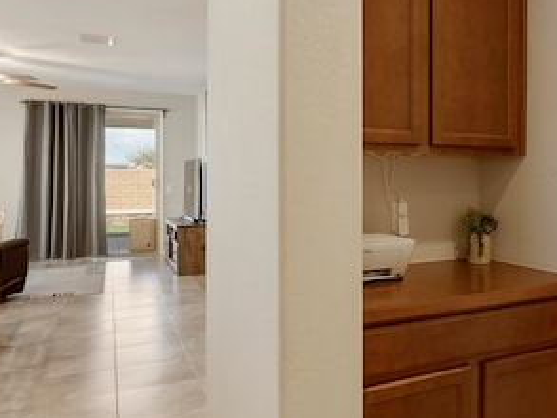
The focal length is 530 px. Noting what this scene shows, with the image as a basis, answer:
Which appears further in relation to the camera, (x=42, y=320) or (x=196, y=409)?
(x=42, y=320)

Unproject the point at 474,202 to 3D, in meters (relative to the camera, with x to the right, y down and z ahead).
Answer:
(0.89, -0.03, 2.28)

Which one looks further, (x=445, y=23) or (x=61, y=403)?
(x=61, y=403)

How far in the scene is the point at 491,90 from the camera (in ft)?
6.28

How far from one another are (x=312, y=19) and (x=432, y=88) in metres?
0.93

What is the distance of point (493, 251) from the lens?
2174 mm

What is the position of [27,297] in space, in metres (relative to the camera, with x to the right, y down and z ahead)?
(-2.41, 0.87, 6.10)

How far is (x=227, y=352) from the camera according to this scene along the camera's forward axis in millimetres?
1651

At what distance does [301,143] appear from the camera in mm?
1029

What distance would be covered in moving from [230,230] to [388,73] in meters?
0.74

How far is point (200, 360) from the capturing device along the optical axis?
3.87m

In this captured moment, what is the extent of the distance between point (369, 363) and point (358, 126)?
2.43 ft

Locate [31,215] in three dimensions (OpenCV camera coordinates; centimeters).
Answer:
(-334, 6, 849)

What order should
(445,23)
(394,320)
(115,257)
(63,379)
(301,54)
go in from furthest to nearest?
1. (115,257)
2. (63,379)
3. (445,23)
4. (394,320)
5. (301,54)

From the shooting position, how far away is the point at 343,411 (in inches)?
43.2

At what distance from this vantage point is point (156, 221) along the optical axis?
925 cm

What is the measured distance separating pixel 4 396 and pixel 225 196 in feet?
8.14

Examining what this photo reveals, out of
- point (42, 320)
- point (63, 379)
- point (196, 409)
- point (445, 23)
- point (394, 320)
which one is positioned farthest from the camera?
point (42, 320)

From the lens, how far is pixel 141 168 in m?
9.27

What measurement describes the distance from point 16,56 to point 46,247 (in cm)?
305

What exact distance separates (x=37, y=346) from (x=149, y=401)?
1.52 meters

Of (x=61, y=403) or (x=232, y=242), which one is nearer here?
(x=232, y=242)

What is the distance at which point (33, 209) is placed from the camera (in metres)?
8.50
